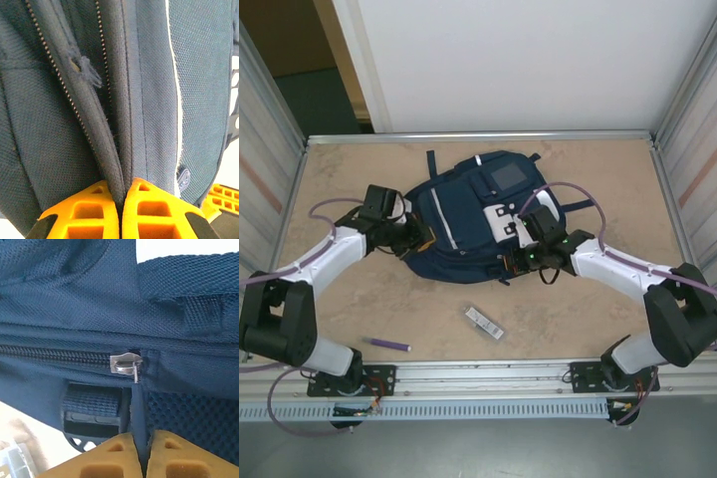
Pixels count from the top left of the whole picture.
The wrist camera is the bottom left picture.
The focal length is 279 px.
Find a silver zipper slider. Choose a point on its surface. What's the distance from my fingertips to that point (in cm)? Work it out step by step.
Where the fingertips would meet: at (147, 447), depth: about 9.4 cm
Silver zipper slider: at (127, 364), depth: about 11.2 cm
Forward = object depth - fingertip depth = 11.2 - 9.4 = 1.8 cm
Right of the fingertips: about -0.8 cm
Down from the fingertips: about -2.7 cm
Straight-line distance = sqrt(forward^2 + right^2 + down^2) = sqrt(1.8^2 + (-0.8)^2 + (-2.7)^2) = 3.3 cm
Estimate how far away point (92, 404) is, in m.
0.12
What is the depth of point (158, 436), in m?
0.09
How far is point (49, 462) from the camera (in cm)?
19.9
